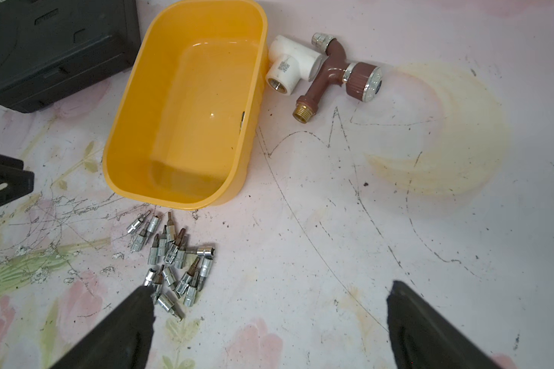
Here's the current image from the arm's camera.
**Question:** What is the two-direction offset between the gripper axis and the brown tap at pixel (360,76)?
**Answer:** Right by 99 mm, then up by 31 mm

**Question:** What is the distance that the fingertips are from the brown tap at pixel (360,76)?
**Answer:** 245 mm

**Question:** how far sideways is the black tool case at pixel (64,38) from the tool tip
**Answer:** Left by 295 mm

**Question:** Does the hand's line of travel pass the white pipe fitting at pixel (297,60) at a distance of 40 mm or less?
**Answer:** No

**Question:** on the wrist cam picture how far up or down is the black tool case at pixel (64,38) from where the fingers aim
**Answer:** Up by 59 mm

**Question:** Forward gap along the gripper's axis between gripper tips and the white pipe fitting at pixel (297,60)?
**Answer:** 257 mm

